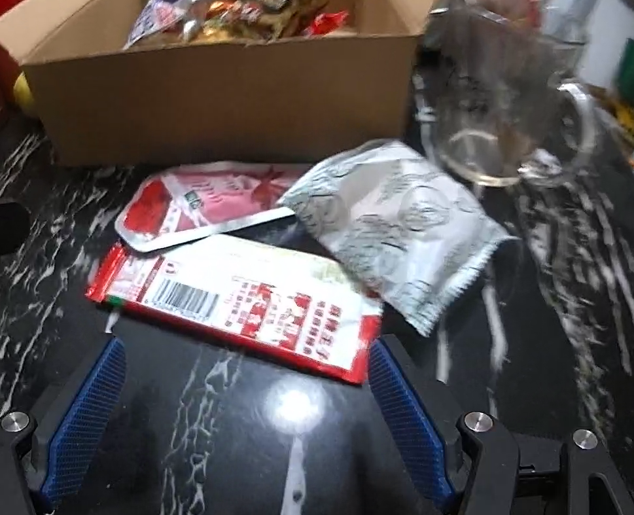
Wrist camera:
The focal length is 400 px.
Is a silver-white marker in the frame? no
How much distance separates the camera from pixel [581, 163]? Relative to the camera, pixel [581, 163] sits at a depth of 6.8 inches.
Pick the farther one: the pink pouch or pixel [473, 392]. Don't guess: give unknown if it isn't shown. Depth comparison of the pink pouch and pixel [473, 392]: the farther is the pink pouch.
